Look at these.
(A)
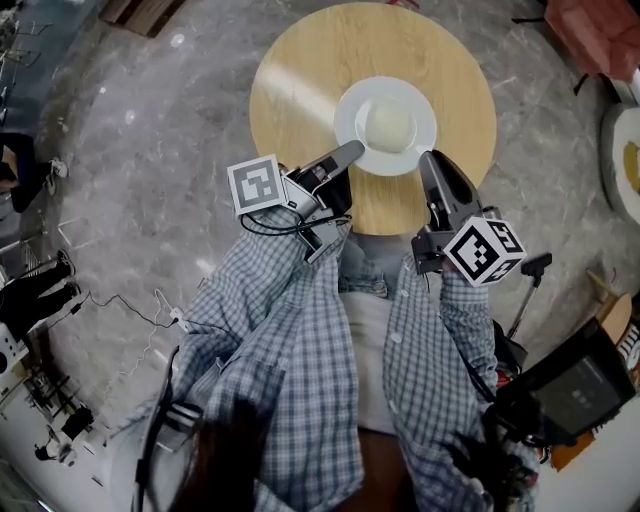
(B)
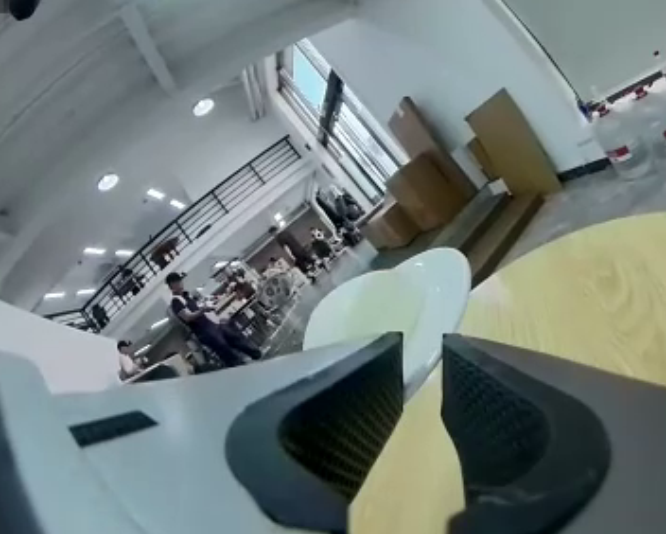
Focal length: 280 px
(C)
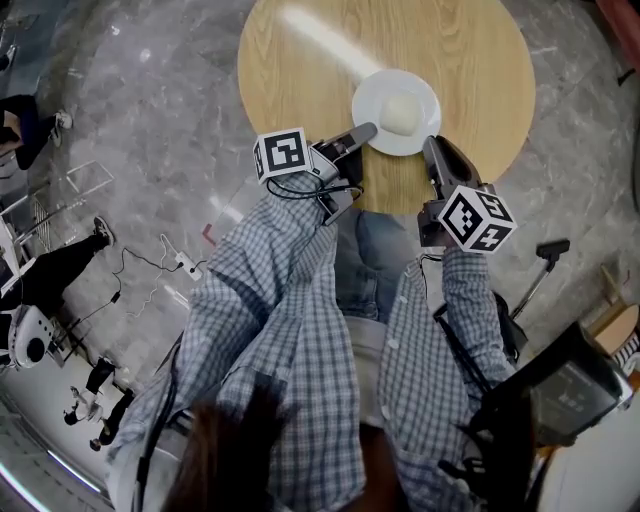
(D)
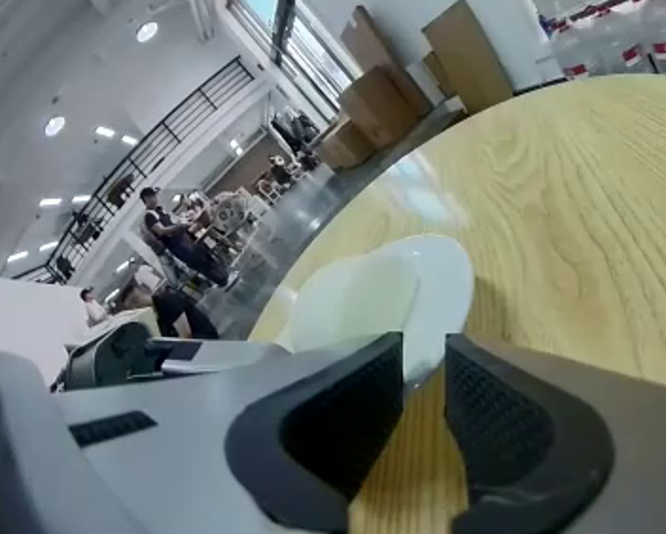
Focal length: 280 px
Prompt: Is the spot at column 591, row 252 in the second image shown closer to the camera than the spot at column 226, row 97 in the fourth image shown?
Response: yep

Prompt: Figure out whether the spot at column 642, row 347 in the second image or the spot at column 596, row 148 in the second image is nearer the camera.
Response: the spot at column 642, row 347 in the second image

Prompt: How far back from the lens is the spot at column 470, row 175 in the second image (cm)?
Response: 233.6 centimeters

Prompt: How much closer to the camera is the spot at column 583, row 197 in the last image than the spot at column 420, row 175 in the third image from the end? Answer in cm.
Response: 228.0 centimeters

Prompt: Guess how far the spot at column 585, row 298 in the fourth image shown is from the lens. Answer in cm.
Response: 9.7 centimeters

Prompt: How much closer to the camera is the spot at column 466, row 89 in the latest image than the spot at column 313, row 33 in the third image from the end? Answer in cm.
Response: 29.9 centimeters

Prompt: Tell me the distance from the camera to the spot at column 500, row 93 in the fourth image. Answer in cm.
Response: 154.8 centimeters

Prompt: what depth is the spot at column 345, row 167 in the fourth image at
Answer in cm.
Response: 311.1 centimeters

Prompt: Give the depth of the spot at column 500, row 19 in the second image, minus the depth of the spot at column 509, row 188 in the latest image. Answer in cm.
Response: 94.4 centimeters

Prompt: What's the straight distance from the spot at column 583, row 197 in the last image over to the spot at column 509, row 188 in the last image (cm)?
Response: 6.4 centimeters

